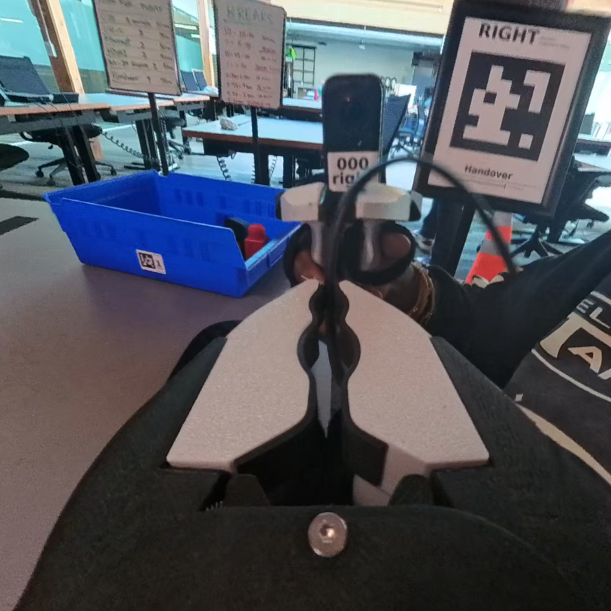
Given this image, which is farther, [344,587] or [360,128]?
[360,128]

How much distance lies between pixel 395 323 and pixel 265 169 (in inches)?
71.96

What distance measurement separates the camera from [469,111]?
0.54 meters

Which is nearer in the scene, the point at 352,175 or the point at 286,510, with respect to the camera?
the point at 286,510

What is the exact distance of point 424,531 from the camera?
0.157 ft

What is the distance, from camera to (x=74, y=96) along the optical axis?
8.292ft

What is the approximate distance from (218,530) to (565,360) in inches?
11.27

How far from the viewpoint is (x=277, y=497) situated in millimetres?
236

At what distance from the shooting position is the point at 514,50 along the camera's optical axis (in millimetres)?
507

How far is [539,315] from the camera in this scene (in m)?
0.29

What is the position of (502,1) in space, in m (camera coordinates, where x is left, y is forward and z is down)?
(-0.320, 0.503, -0.488)

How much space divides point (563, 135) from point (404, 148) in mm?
3960

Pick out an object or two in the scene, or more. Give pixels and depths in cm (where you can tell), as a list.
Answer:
- framed marker sign (499, 103): 52.4 cm
- blue bin (118, 222): 44.8 cm
- thin black cable (333, 247)
- counter (25, 340): 37.4 cm

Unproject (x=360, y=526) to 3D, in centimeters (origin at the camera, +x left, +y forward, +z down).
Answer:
(-0.9, 4.9, 3.4)

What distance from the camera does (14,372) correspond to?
336 mm

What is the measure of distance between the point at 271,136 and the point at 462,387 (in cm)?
183.2

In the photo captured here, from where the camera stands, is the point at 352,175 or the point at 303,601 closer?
the point at 303,601

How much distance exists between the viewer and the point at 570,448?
194 millimetres
